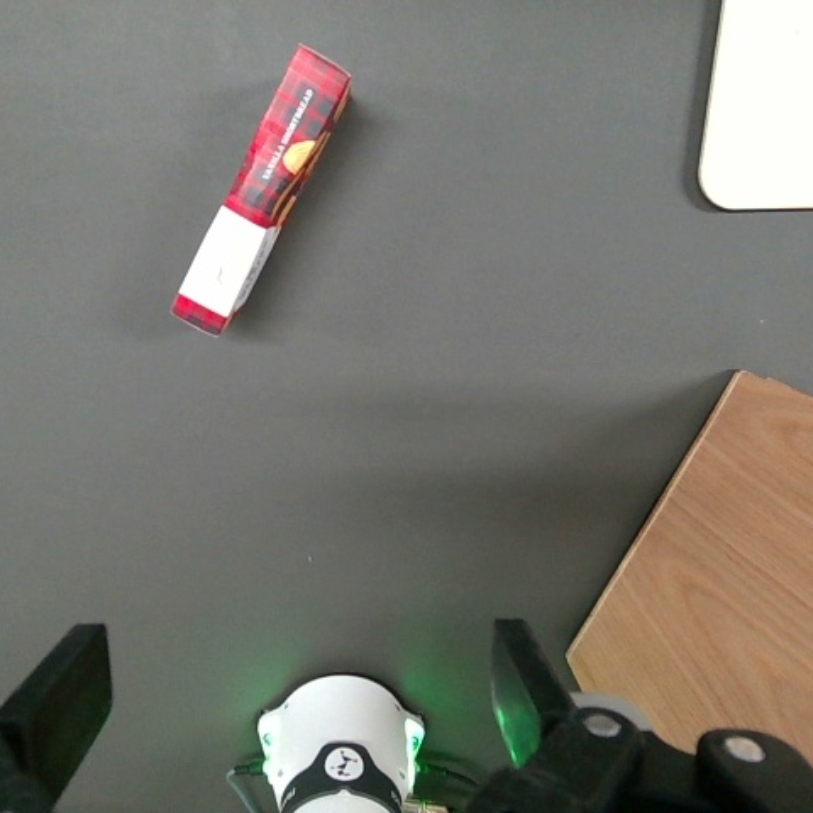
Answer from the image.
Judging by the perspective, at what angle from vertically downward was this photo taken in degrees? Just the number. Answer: 18
